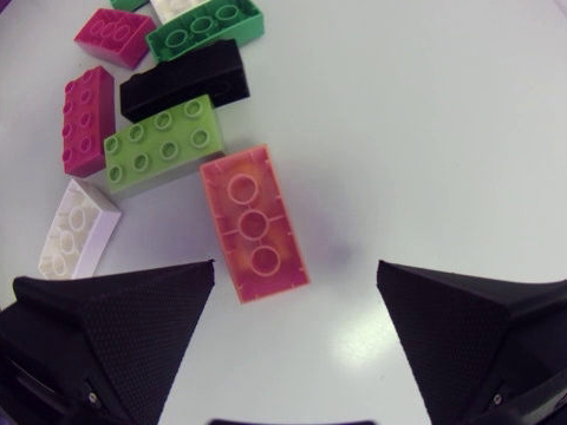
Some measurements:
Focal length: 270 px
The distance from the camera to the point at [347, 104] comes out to 0.136 m.
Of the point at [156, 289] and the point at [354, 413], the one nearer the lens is the point at [156, 289].
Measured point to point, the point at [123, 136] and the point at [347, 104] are 0.121 m apart.
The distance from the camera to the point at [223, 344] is 0.131 m.
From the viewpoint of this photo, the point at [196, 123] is 0.116 m away.
